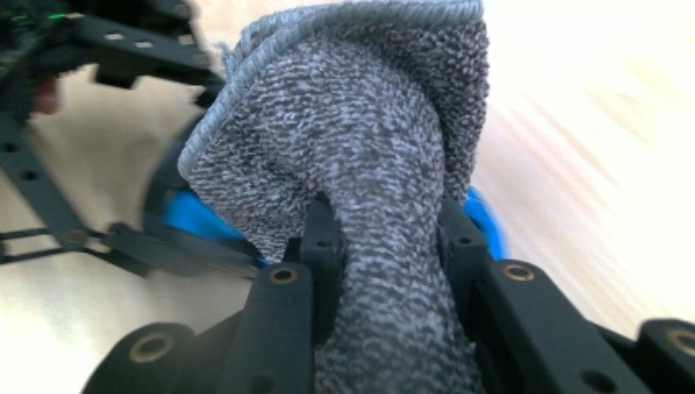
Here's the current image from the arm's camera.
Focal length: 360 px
does the bunched grey cloth near (x=353, y=138) exceed 0.1 metres in distance from the camera
no
Compute the depth of point (x=572, y=184) in camera coordinates. (in meters)
roughly 0.181 metres
How far away from the viewer does point (x=389, y=110) sit (meters)?
roughly 0.082 metres
How far apart, point to point, are the bunched grey cloth near (x=353, y=138) and point (x=572, y=184) (meters)?
roughly 0.152 metres
how about point (x=136, y=238), is it farther than 0.2 metres from the camera
no
For my depth test, please say which of point (x=251, y=76) and point (x=156, y=63) is the farther object.
point (x=156, y=63)
Need depth of point (x=30, y=207) from the camera. (in meters)
roughly 0.115 metres
